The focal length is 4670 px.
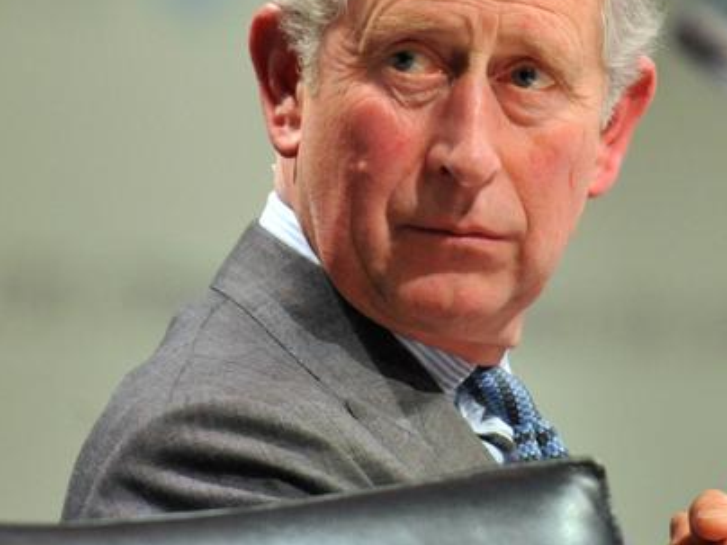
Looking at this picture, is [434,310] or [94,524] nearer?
[94,524]

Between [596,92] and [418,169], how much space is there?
1.14 ft

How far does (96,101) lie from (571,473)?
215 inches

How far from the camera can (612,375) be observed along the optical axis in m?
10.7

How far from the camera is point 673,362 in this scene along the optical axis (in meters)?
10.9

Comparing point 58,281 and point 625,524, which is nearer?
point 58,281

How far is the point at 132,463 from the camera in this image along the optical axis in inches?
163

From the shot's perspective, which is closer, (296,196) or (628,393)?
(296,196)

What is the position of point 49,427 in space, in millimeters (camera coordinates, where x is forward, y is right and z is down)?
(9097, -611, 301)

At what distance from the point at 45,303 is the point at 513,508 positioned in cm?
540

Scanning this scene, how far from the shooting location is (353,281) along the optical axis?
4.68 metres

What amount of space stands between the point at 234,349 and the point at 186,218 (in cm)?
490

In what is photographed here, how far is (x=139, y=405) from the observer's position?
4.25 meters

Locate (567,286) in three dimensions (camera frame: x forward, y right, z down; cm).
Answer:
(1057, 46, 3)

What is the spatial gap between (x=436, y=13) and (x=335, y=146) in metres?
0.20

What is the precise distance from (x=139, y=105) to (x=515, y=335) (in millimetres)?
4447

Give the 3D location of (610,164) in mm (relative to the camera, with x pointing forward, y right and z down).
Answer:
(5188, 275, -120)

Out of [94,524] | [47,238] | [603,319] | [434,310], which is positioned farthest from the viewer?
[603,319]

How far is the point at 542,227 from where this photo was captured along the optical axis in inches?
185

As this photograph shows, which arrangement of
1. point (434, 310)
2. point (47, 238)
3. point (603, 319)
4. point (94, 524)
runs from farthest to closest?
point (603, 319) → point (47, 238) → point (434, 310) → point (94, 524)

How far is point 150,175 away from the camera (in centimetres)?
928

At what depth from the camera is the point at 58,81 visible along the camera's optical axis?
29.7 ft

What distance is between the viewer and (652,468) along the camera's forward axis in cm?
1110
